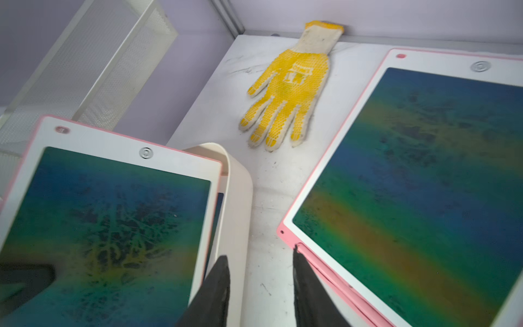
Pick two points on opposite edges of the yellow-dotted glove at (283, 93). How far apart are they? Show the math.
True span ≈ 22.8 cm
Endpoints: (265, 143), (310, 22)
Apparent span = √((310 - 265)² + (143 - 22)²) = 129 px
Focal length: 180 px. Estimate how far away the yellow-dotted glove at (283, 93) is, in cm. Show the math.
Distance = focal length × true span / apparent span = 180 × 22.8 / 129 = 31.8 cm
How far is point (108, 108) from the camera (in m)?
0.28
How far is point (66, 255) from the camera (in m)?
0.17
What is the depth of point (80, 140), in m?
0.19
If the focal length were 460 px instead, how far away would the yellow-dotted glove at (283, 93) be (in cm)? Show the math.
Distance = focal length × true span / apparent span = 460 × 22.8 / 129 = 81.3 cm
